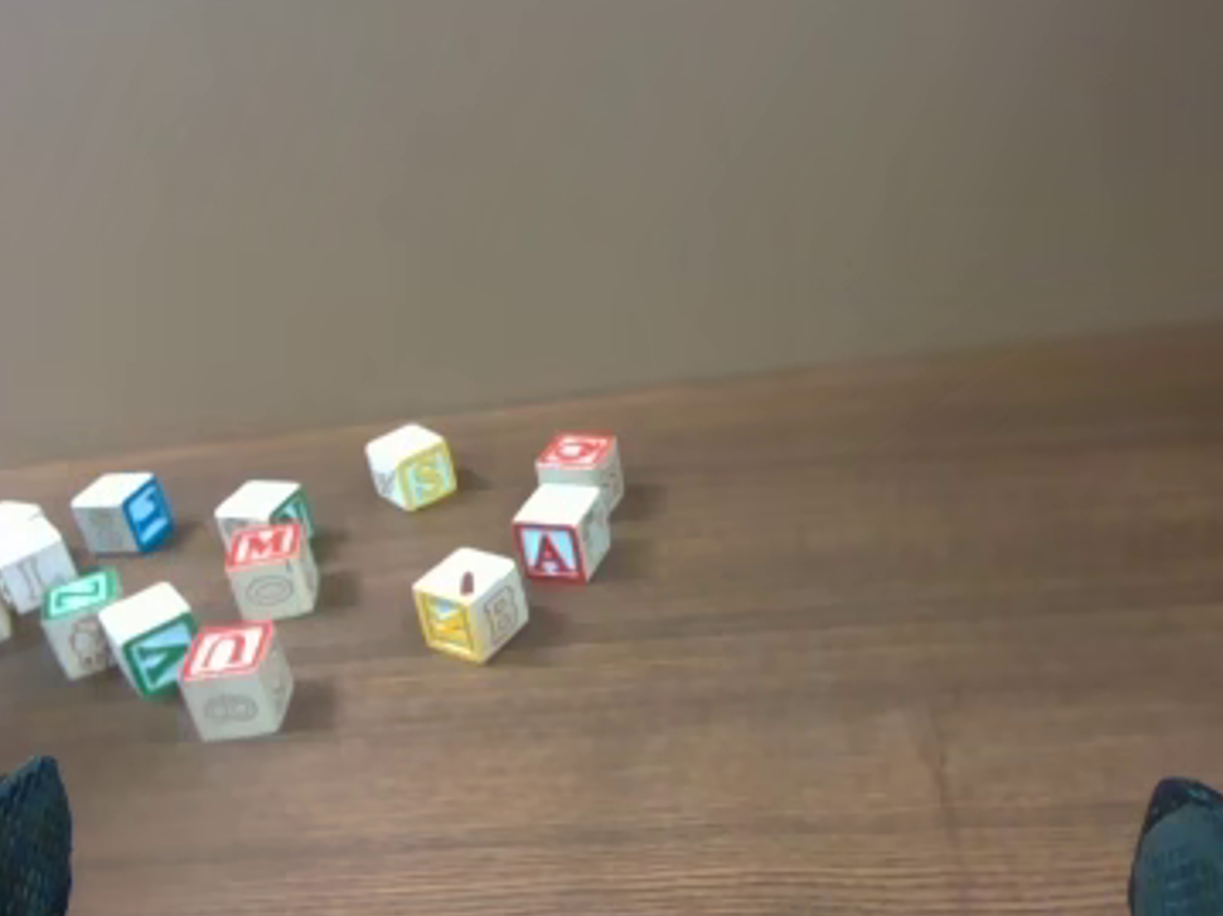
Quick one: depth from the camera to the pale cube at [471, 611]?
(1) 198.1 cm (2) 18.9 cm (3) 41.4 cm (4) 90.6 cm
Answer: 3
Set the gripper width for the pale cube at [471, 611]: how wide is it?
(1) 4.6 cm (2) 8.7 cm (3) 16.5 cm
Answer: 1
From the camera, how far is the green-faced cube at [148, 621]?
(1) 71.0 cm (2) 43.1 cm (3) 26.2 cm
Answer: 2
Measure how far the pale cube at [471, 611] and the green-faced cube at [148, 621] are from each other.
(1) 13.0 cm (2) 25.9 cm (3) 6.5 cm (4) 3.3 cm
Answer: 1
